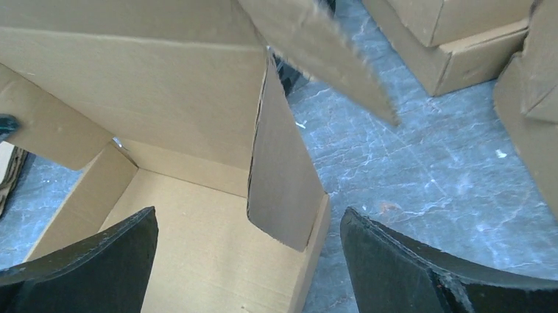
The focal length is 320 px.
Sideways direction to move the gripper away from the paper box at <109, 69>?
right
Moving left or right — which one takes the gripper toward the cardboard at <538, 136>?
right
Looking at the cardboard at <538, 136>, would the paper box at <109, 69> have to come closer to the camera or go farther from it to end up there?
farther
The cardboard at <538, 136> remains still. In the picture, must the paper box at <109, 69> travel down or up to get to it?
down
